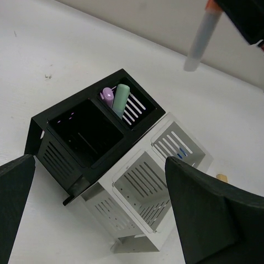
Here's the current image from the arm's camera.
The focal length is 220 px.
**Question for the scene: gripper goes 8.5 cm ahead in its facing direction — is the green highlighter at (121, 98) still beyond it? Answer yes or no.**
yes

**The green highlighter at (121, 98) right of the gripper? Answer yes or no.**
yes

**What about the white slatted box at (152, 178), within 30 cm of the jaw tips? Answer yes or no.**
yes

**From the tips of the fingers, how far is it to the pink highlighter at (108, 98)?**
About 17.7 cm straight-line.

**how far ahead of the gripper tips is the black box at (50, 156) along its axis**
It's 8.7 cm.

